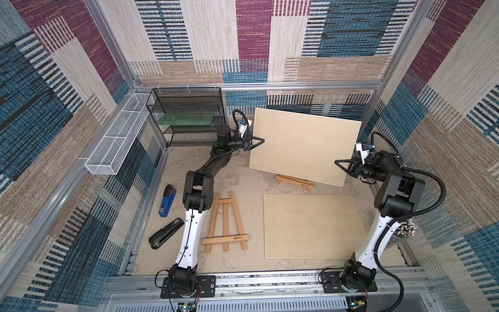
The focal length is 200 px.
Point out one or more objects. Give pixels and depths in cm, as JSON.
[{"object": "white wire mesh basket", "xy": [109, 152], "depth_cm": 73.2}, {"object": "green board on shelf", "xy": [169, 118], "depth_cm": 100.7}]
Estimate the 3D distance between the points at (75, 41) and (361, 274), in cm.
121.6
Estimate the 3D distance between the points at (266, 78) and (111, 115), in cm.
69.0
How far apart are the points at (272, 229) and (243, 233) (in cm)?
12.9
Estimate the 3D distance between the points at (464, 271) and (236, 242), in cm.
77.4
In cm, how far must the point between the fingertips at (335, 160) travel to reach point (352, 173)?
8.8
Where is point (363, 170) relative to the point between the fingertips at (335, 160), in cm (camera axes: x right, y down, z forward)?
9.2, 4.1, -5.8
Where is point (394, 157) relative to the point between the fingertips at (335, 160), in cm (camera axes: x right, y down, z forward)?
14.7, -0.8, -16.0
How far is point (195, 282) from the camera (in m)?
0.686
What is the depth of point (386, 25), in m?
0.783
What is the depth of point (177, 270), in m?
0.656
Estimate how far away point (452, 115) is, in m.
0.645
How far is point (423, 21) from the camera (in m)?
0.745
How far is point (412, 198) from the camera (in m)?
0.574
